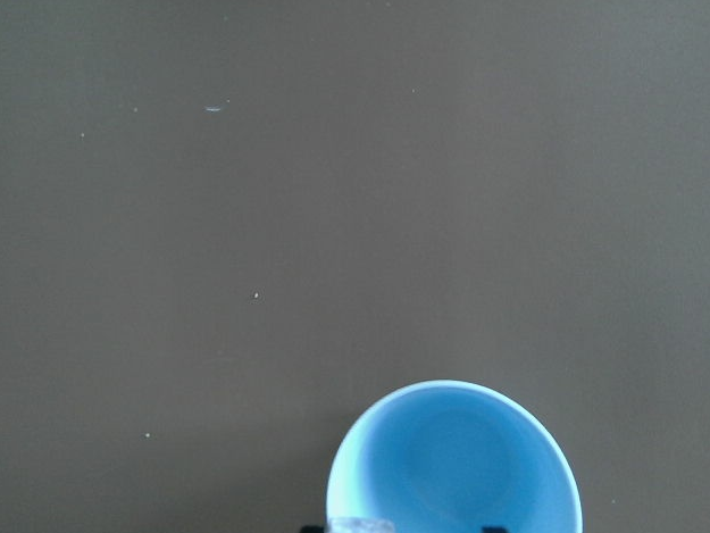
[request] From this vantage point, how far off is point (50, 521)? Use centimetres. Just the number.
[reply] 28.0
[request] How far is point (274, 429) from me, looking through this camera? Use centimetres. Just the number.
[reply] 26.1
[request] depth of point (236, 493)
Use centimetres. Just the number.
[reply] 25.9
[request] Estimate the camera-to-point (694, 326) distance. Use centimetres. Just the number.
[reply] 22.6
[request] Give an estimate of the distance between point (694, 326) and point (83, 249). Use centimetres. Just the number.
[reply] 31.7
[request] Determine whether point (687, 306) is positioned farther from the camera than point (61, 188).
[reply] No.
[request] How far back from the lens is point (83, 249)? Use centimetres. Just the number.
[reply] 30.6
